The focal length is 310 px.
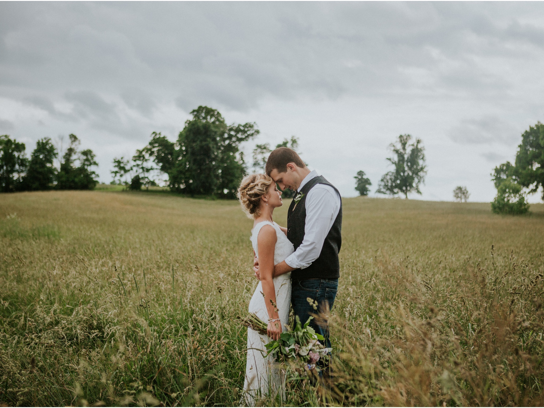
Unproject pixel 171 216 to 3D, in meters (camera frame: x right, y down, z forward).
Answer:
(-7.16, 0.89, 22.20)

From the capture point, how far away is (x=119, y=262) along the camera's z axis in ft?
19.1

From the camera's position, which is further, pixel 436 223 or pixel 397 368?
pixel 436 223

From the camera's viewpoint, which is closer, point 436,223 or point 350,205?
point 436,223

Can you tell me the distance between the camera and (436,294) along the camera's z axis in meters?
3.52

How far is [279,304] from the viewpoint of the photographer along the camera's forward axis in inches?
105

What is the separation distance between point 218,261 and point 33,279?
304cm

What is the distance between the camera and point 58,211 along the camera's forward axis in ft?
64.3

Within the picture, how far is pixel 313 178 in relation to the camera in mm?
2855

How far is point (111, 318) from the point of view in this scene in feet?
12.8

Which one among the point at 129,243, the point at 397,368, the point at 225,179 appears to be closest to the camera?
the point at 397,368

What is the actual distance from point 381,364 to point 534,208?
47249 mm

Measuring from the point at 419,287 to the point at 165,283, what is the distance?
3.45 m

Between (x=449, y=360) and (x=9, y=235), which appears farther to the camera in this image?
(x=9, y=235)

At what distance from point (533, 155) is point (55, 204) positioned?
4390cm

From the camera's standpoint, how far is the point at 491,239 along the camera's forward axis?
10797mm

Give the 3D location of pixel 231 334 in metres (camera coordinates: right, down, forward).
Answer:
(-0.44, 1.43, 3.38)

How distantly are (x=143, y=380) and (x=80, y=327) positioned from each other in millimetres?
1561

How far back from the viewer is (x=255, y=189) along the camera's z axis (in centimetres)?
267

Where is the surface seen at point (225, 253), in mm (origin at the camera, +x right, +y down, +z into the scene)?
(-1031, 1093, 6866)

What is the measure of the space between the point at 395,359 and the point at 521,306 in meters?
2.12

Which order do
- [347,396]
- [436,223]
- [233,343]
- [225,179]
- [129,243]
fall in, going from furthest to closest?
[225,179], [436,223], [129,243], [233,343], [347,396]

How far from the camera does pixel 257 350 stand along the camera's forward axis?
8.54ft
